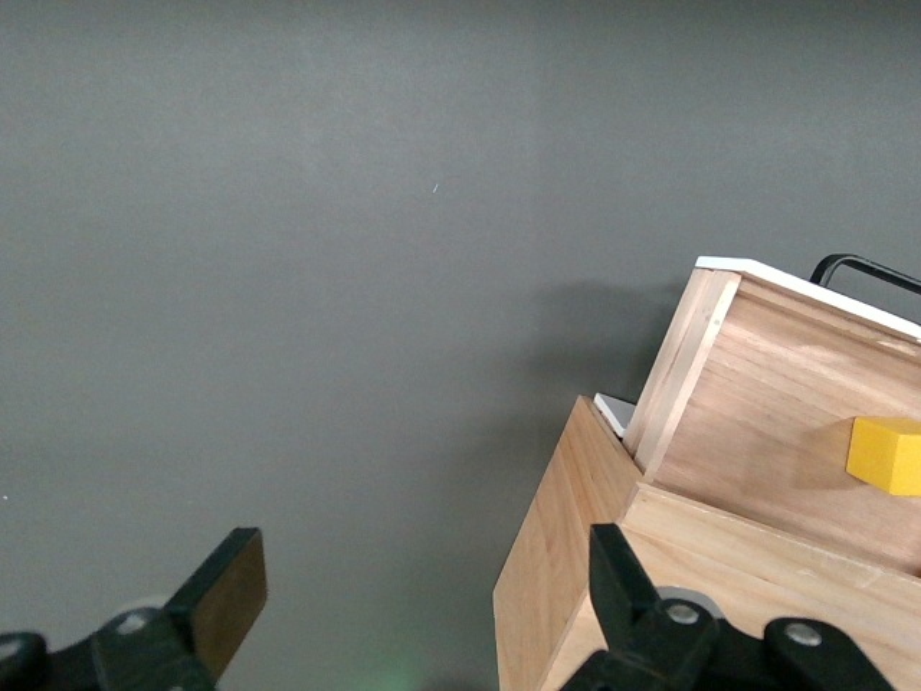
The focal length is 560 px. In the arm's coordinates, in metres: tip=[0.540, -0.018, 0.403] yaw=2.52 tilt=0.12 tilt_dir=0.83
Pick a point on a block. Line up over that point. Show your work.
Block: at (885, 454)
Where the gripper would land: (460, 328)
Error right in the image ≈ 0.338 m
Error up in the image ≈ -0.082 m
Image right, in the arm's axes = (cos(yaw), sin(yaw)) = (cos(2.52), sin(2.52)) = (-0.813, 0.582)
Image up, in the arm's axes = (-sin(yaw), cos(yaw)) = (-0.582, -0.813)
Move = error right · image right + error up · image up = 0.338 · (-0.813, 0.582) + (-0.082) · (-0.582, -0.813) = (-0.227, 0.263) m
Goal = tip + move = (0.540, -0.018) + (-0.227, 0.263) = (0.313, 0.245) m
Distance to move = √((-0.227)² + 0.263²) = 0.347 m
Lined up before moving (within 0.02 m)? 0.347 ≥ 0.02, so no
